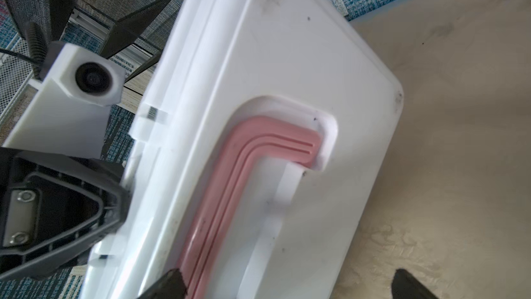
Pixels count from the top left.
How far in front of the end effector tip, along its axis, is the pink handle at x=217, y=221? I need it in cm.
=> 2.0 cm
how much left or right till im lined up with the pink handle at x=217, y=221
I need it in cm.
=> Left: 3.3 cm
